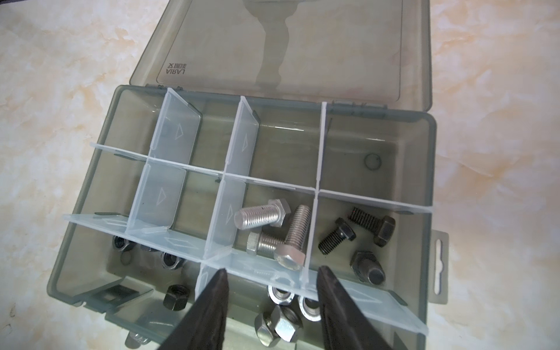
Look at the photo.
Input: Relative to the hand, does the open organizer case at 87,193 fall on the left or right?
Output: Left.
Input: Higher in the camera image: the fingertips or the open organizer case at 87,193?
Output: The open organizer case at 87,193.
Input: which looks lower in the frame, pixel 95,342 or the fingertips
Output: Pixel 95,342.
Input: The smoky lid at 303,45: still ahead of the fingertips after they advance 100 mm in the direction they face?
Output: Yes.
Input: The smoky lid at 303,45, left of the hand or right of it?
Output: Right.
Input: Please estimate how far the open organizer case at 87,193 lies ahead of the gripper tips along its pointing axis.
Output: 9.8 cm.
